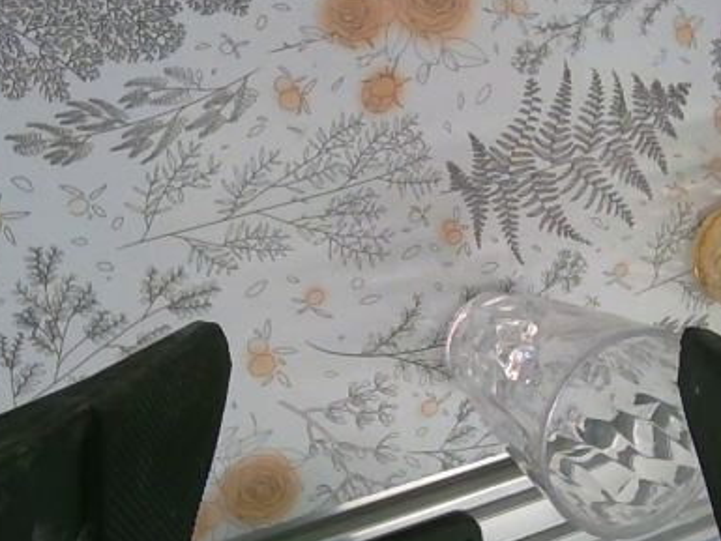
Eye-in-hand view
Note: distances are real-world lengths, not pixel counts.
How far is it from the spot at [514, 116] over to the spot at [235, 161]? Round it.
~6 inches.

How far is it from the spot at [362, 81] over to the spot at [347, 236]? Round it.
~3 inches.

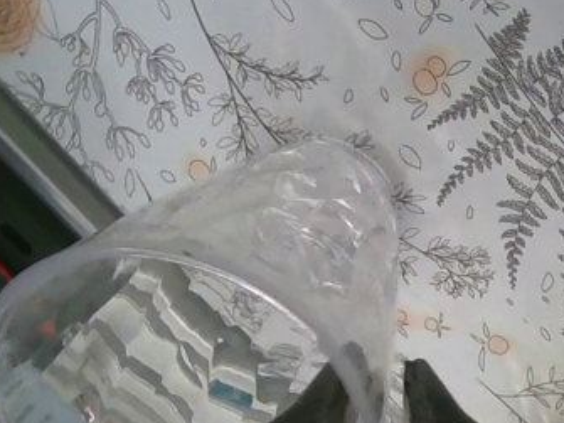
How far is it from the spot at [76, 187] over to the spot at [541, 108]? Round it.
~7 inches.

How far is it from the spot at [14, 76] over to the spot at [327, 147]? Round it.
~5 inches.

